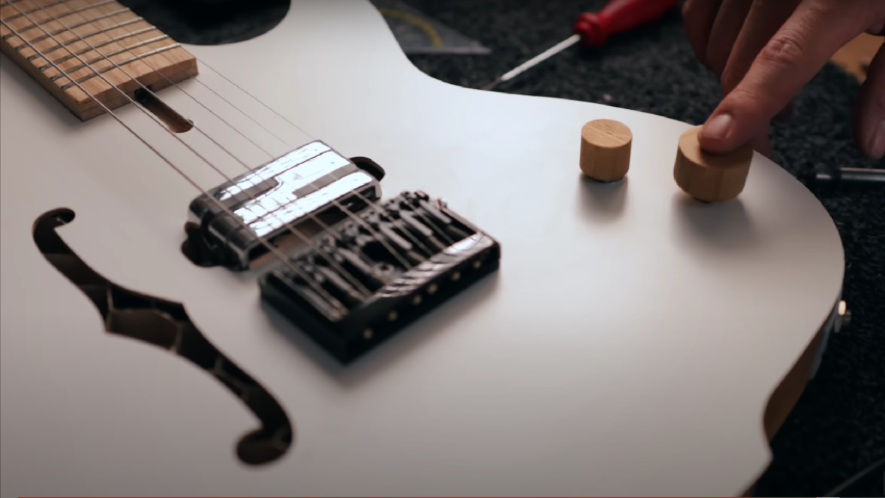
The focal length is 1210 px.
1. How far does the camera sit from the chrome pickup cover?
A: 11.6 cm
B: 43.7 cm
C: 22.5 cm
B
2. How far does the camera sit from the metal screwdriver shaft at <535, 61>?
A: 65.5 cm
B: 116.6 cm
A
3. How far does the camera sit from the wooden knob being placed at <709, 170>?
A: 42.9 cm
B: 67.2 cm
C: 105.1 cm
A
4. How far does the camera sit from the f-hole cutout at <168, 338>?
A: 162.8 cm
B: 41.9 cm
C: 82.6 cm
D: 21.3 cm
B
